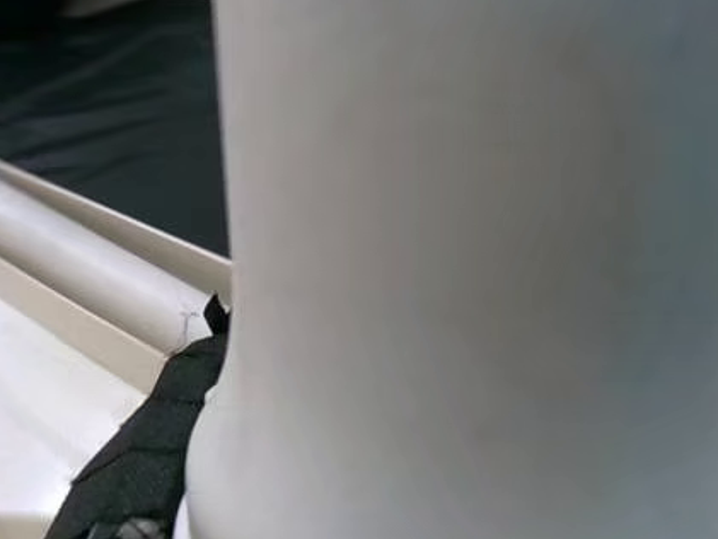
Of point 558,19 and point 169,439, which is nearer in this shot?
point 558,19

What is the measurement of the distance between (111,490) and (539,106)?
52 millimetres

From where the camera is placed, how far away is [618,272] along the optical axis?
5.6 cm

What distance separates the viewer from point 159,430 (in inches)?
2.88

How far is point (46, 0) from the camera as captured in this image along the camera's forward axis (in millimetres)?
795

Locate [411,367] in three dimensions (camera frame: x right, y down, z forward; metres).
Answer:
(0.005, 0.009, 0.060)

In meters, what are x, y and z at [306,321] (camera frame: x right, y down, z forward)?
(-0.005, 0.005, 0.063)

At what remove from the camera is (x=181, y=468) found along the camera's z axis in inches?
2.67

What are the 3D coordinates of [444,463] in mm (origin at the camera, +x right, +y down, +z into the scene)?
(7, 17, 60)

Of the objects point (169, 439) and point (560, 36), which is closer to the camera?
point (560, 36)

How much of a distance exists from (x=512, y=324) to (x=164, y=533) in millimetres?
36

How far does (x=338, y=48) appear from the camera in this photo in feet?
0.184

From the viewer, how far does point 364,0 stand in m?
0.054

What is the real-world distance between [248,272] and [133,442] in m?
0.022

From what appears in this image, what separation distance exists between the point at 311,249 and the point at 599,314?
0.025m

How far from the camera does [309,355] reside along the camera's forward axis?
0.063 meters

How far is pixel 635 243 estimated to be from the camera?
5.6 centimetres

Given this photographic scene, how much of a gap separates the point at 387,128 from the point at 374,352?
1.9 centimetres

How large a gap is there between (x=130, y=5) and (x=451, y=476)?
2.818ft

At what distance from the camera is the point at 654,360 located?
0.059m
